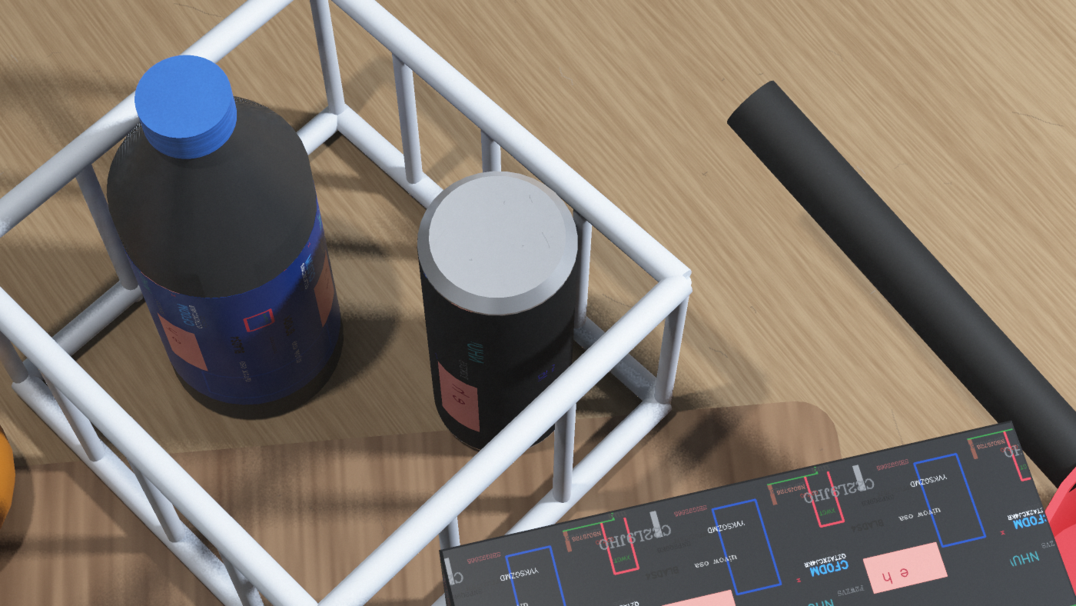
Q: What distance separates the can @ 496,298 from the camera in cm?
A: 63.8 cm.
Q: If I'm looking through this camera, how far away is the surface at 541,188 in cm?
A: 65.5 cm.
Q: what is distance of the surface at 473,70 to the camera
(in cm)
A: 83.3 cm.
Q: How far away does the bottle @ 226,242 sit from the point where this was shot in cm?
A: 64.3 cm.
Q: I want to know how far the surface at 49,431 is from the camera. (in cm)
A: 76.2 cm.
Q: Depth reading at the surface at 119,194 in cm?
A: 65.1 cm.
